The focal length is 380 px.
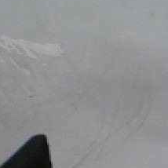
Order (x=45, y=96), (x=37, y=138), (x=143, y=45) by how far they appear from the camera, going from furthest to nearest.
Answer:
(x=45, y=96)
(x=143, y=45)
(x=37, y=138)

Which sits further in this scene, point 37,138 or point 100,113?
point 100,113

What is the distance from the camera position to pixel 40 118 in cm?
27.2

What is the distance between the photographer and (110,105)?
0.246 m

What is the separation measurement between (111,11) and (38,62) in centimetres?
6.3

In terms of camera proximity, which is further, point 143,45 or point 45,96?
point 45,96

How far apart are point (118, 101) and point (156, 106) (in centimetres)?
2.5

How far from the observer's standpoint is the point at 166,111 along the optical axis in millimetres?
229

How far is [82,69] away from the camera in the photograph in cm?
25.2

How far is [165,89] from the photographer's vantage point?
0.227 metres

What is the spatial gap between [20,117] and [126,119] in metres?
0.080

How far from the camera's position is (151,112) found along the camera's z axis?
0.767 feet

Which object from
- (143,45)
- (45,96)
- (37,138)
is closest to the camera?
(37,138)

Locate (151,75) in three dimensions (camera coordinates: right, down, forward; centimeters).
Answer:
(4.1, -0.5, 23.0)

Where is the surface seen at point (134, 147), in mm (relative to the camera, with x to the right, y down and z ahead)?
(32, 39, 242)

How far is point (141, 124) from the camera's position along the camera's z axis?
23.7cm

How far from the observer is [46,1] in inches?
10.21

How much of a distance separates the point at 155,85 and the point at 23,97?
97 mm

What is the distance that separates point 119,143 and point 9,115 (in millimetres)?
84

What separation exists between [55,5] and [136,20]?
0.190 feet

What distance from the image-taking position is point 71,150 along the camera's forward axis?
263 millimetres

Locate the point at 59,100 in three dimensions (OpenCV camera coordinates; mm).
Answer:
(-16, 11, 263)

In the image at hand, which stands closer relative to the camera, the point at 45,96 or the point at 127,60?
the point at 127,60
